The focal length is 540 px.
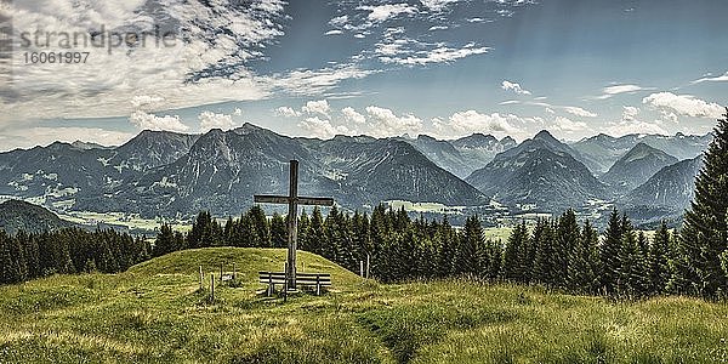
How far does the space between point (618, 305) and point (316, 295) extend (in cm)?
1769

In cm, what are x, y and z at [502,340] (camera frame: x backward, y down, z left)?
(-1652, 486, -427)

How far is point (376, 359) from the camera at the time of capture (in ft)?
59.2

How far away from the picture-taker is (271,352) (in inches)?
729

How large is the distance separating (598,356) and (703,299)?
1353 centimetres

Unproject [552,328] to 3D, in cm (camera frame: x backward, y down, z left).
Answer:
(-1762, 479, -618)

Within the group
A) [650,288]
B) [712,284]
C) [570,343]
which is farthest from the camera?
[650,288]

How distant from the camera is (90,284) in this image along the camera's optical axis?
4350 centimetres

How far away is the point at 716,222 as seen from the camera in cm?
4422

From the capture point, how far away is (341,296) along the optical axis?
31.6m

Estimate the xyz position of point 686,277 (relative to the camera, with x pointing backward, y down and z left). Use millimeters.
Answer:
(-46281, 8197, -27723)

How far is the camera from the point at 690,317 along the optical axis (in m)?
18.0

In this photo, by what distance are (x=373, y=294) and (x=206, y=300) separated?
32.9ft

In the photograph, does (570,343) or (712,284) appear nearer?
(570,343)

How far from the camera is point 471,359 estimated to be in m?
15.4

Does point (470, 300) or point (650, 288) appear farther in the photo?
point (650, 288)

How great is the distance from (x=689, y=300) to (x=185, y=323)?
22.1 metres

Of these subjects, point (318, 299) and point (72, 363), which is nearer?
point (72, 363)

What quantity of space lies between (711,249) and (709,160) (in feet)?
24.0

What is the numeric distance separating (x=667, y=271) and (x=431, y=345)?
5208 cm

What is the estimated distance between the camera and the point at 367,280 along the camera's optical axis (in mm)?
44656

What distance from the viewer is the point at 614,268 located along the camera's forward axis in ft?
221

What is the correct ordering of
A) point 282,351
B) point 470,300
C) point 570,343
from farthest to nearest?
point 470,300
point 282,351
point 570,343
